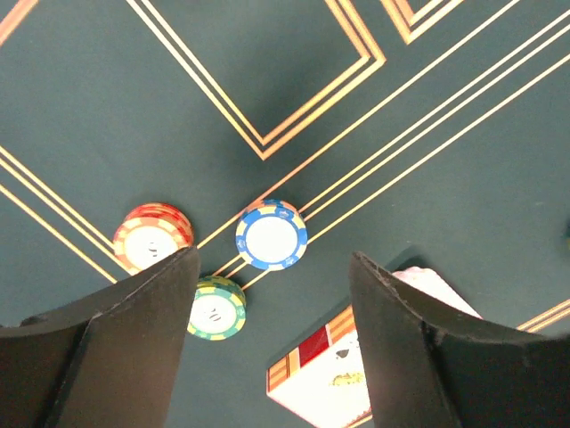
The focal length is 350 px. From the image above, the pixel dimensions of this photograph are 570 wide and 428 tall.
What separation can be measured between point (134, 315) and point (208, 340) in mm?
162

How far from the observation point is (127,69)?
0.170 metres

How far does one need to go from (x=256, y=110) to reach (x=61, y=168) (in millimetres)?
111

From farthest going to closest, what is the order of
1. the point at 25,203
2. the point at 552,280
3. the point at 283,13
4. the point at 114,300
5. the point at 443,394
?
the point at 552,280 > the point at 25,203 > the point at 283,13 > the point at 114,300 > the point at 443,394

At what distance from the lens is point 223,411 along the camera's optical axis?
0.270 meters

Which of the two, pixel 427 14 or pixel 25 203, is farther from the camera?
pixel 25 203

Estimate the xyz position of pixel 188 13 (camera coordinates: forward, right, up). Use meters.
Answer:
(0.161, -0.044, 0.095)

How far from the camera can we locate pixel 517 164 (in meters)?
0.195

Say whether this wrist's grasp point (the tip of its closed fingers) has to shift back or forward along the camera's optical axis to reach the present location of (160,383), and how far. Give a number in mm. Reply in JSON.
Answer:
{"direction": "back", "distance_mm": 40}

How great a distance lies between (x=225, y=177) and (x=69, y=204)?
0.091 m

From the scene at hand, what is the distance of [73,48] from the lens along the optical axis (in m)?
0.165

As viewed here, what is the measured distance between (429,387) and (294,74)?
15.0 cm

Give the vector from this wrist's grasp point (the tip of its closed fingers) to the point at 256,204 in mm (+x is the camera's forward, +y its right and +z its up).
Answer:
(46, -10, 25)

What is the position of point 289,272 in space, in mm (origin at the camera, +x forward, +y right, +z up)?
(220, 4, -34)

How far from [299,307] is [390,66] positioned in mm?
152

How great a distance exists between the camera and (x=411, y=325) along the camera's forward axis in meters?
0.076

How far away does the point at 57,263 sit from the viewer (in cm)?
21.2

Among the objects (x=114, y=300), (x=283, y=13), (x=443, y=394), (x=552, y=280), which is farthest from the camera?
(x=552, y=280)

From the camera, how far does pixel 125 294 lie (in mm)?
93

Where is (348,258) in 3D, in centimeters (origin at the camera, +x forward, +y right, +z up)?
(21.7, 4.0, -2.5)

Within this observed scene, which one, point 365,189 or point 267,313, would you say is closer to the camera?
point 365,189

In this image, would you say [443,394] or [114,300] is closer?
[443,394]

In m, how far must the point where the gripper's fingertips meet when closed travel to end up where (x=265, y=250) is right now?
0.048

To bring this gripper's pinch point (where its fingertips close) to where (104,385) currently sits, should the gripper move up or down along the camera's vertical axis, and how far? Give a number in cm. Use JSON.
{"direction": "down", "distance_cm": 2.0}

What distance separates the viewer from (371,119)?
18.3 cm

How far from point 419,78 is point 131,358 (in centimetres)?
17.4

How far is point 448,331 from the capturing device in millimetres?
67
